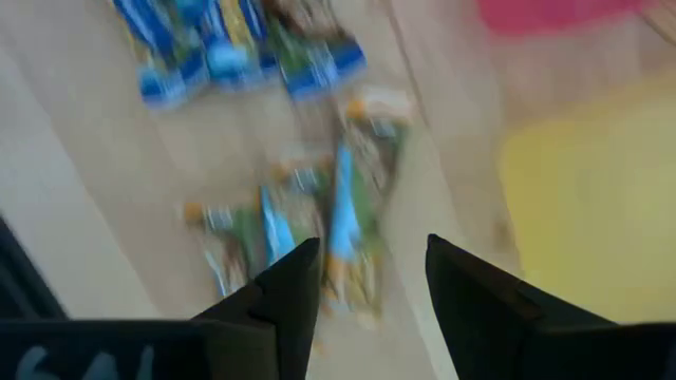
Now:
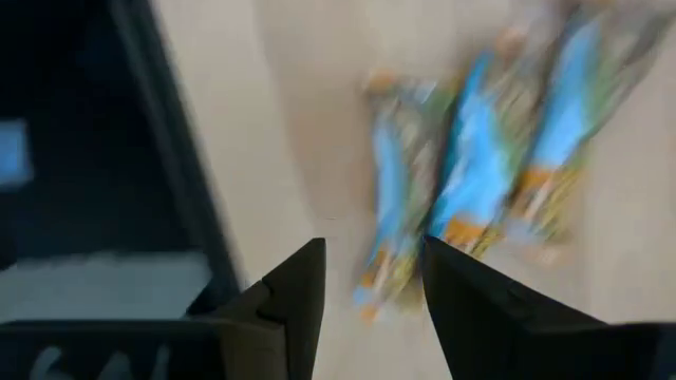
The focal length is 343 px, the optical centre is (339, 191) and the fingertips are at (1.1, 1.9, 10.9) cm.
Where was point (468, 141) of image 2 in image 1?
[278, 246]
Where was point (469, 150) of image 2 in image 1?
[281, 252]
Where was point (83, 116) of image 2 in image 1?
out of view
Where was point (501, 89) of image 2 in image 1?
[288, 204]
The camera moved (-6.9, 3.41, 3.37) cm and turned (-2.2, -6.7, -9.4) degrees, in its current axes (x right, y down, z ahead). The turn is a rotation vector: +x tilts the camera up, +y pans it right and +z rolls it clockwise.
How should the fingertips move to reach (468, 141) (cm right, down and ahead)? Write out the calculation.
Match in image 1: (278, 246)
Lens distortion: small
With the camera's turn undone = (278, 246) rotated by (2.2, 6.7, 9.4) degrees = (312, 225)
Disparity in x = 312 − 468 = -156 px
Pixels from centre = 312 − 339 = -27 px
Depth = (focal length × move right − pixels from centre × move ahead) ÷ disparity = (343 × (-6.9) − (-27) × 3.37) ÷ (-156) = (-2366.7 − (-90.99)) ÷ (-156) = -2275.71 ÷ (-156) = 14.6 cm
Right of the camera = (x − centre x) × depth ÷ focal length = (468 − 339) × 14.6 ÷ 343 = 5.5 cm
Down from the camera = (y − centre y) × depth ÷ focal length = (141 − 191) × 14.6 ÷ 343 = -2.1 cm
From the fingertips = (right, down, depth) − fingertips = (5.5, -2.1, 14.6) − (1.1, 1.9, 10.9) = (4.4, -4.0, 3.7) cm
Would closing now pinch that exact spot? no
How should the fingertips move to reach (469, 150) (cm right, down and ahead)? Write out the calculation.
Match in image 1: (281, 252)
Lens distortion: small
With the camera's turn undone = (281, 252) rotated by (2.2, 6.7, 9.4) degrees = (314, 231)
Disparity in x = 314 − 469 = -155 px
Pixels from centre = 314 − 339 = -25 px
Depth = (focal length × move right − pixels from centre × move ahead) ÷ disparity = (343 × (-6.9) − (-25) × 3.37) ÷ (-155) = (-2366.7 − (-84.25)) ÷ (-155) = -2282.45 ÷ (-155) = 14.7 cm
Right of the camera = (x − centre x) × depth ÷ focal length = (469 − 339) × 14.7 ÷ 343 = 5.6 cm
Down from the camera = (y − centre y) × depth ÷ focal length = (150 − 191) × 14.7 ÷ 343 = -1.8 cm
From the fingertips = (right, down, depth) − fingertips = (5.6, -1.8, 14.7) − (1.1, 1.9, 10.9) = (4.5, -3.7, 3.8) cm
Would closing now pinch that exact spot? no
